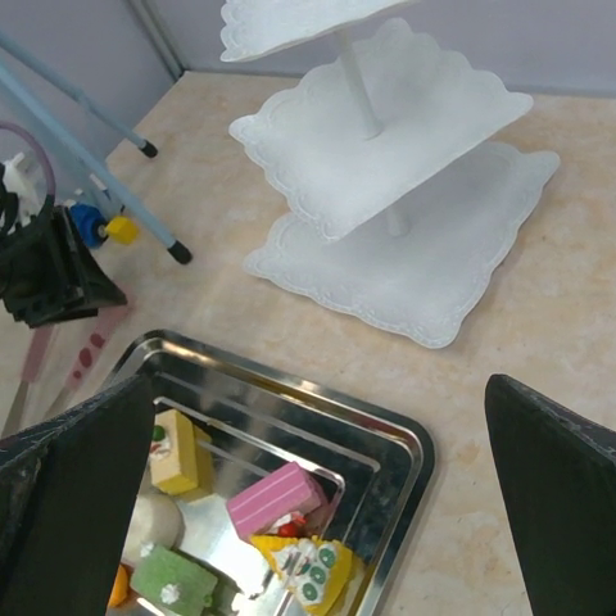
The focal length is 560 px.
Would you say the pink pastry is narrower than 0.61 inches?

No

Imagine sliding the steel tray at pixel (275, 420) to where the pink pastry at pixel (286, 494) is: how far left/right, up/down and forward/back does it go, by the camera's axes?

Right by 0.6 inches; down by 1.7 inches; back by 2.8 inches

